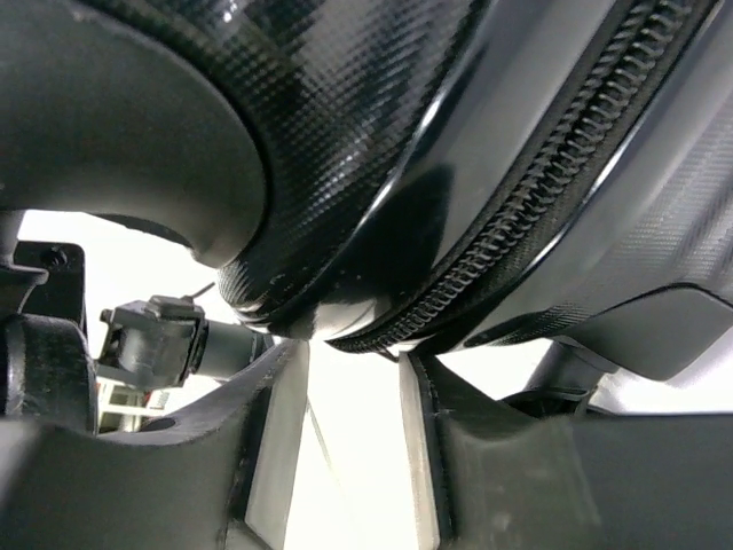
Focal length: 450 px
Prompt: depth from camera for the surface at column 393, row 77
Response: 6.2 cm

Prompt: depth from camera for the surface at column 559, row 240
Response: 8.4 cm

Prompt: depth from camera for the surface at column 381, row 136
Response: 6.7 cm

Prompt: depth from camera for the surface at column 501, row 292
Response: 9.0 cm

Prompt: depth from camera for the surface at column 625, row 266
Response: 9.8 cm

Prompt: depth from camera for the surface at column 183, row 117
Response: 6.0 cm

